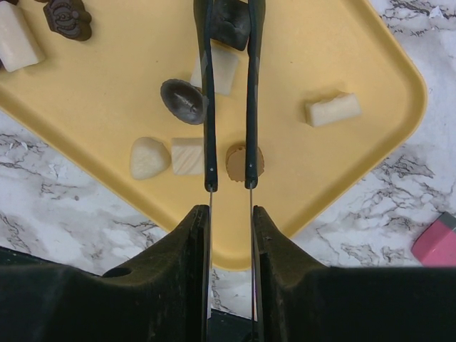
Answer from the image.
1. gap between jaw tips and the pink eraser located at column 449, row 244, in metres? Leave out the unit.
0.229
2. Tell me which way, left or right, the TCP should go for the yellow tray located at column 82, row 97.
left
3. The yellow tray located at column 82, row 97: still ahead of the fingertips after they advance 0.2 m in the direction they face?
no
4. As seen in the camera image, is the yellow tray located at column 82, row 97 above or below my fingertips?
above
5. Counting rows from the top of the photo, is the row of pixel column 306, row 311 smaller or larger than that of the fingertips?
larger
